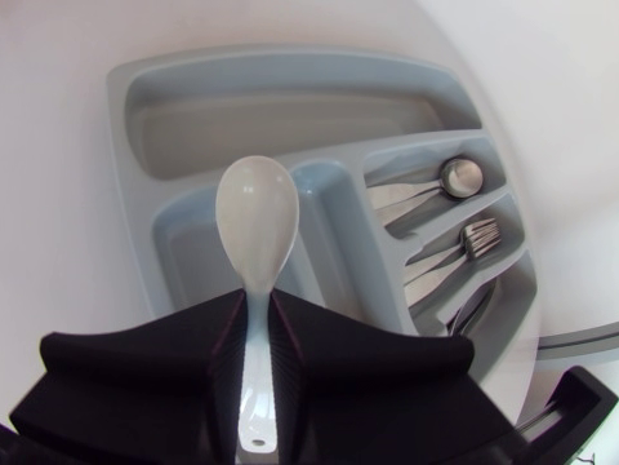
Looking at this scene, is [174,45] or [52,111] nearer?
[52,111]

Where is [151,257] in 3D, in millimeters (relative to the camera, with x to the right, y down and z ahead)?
(-67, 12, 113)

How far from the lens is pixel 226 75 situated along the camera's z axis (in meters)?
0.163

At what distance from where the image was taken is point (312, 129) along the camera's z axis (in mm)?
219

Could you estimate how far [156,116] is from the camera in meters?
0.158

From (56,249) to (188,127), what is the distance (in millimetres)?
113

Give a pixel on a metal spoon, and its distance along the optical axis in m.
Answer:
[457,175], 0.277 m

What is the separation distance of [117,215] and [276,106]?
0.139 m

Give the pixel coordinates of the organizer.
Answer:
[139,142]

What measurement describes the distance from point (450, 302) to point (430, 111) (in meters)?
0.229

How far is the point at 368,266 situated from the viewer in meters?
0.162

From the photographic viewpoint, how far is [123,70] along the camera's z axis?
12.2 centimetres

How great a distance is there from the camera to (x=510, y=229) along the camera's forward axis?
276 mm

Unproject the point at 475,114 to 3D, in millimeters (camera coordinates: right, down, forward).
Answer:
(194, -128, 277)

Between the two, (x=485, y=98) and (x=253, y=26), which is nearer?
(x=253, y=26)

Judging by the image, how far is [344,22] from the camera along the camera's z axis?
0.999 ft

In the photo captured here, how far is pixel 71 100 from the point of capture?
131mm

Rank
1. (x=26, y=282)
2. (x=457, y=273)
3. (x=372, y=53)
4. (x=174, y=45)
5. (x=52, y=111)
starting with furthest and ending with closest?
(x=457, y=273), (x=372, y=53), (x=174, y=45), (x=52, y=111), (x=26, y=282)

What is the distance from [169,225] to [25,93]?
15.5 cm
